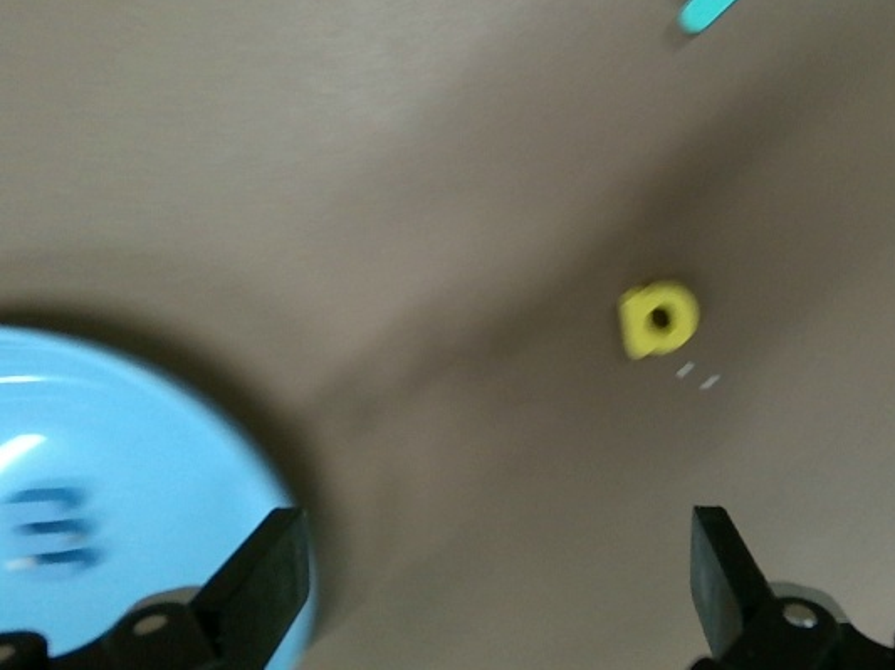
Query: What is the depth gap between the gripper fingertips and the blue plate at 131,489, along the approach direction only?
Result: ~7.6 cm
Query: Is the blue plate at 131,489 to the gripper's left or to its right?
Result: left
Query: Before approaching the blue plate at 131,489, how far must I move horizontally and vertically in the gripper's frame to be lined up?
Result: left 14.4 cm, then down 2.6 cm
